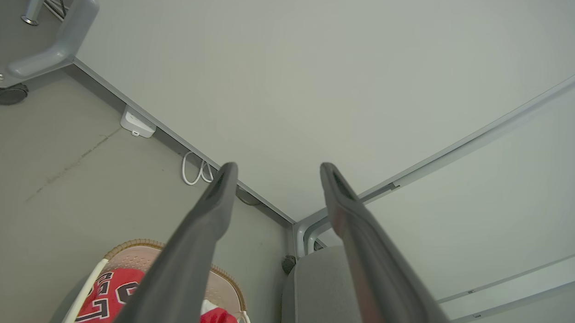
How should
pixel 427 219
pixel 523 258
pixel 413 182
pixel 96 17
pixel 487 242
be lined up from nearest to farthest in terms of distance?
pixel 96 17 < pixel 413 182 < pixel 427 219 < pixel 487 242 < pixel 523 258

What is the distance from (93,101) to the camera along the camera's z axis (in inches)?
24.23

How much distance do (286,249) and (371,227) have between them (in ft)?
3.11

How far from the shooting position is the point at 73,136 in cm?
52.7

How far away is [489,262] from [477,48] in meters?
1.20

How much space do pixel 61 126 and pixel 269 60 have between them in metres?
0.53

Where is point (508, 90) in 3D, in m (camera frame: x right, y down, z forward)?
(0.634, -0.204, 0.616)

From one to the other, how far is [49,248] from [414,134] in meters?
0.93

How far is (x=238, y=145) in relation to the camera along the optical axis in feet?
2.38

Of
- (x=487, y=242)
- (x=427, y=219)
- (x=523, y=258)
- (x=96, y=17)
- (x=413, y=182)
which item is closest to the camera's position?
(x=96, y=17)

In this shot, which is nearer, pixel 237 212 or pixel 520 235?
pixel 237 212

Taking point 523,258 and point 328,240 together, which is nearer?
point 328,240

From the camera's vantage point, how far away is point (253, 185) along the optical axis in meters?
0.84

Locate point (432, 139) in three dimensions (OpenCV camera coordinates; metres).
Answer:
(0.467, -0.071, 0.719)

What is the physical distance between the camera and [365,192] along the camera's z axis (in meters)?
0.86

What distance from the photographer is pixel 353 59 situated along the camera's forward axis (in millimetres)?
567

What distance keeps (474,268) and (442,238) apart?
416mm

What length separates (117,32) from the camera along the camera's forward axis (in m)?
0.52

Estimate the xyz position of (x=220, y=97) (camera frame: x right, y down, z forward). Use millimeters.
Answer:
(-187, -179, 624)

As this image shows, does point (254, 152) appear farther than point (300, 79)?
Yes

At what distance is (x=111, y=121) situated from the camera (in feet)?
2.07

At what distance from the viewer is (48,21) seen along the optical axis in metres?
0.62

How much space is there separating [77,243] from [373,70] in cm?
77.5
